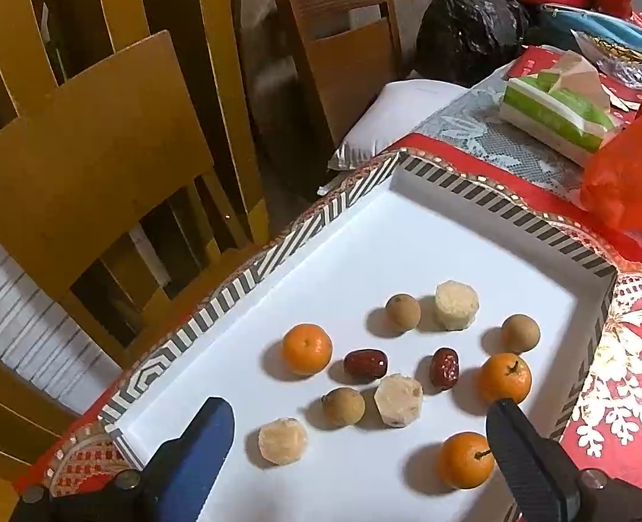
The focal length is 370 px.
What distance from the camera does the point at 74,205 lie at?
0.457m

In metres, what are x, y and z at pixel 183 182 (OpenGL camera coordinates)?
(-0.238, 0.138, -0.597)

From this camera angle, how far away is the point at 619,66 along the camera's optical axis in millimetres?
605

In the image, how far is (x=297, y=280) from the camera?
28.3cm

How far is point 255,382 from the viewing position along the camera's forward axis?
0.230 metres

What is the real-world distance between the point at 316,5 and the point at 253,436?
29.35 inches

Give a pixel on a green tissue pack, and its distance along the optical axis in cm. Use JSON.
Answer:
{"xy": [555, 105], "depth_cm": 36.9}

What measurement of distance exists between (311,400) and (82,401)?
2.338 ft

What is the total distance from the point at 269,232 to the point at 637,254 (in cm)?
85.5

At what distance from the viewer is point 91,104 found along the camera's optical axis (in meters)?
0.427

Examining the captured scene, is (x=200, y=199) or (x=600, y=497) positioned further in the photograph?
(x=200, y=199)

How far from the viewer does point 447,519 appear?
16.3cm

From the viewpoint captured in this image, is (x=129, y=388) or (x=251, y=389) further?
(x=251, y=389)

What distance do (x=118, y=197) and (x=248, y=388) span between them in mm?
434

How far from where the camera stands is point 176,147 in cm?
56.5

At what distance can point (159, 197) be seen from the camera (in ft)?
1.873

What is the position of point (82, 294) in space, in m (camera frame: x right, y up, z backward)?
(-0.443, -0.049, -0.577)

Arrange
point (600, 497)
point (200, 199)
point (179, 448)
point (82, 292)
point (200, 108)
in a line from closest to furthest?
1. point (600, 497)
2. point (179, 448)
3. point (82, 292)
4. point (200, 108)
5. point (200, 199)
